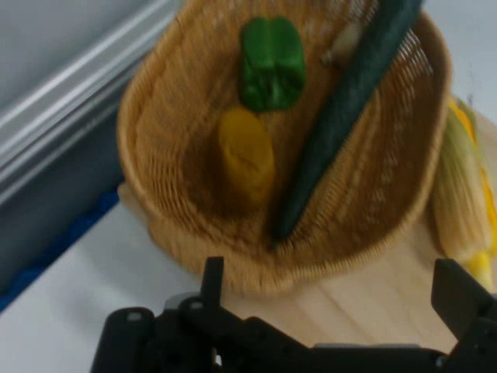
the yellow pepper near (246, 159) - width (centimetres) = 4.4
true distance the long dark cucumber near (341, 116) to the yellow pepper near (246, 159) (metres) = 0.096
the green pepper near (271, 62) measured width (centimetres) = 6.0
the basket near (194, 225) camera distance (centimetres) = 41.7
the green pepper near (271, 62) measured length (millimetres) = 93
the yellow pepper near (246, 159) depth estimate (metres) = 0.394
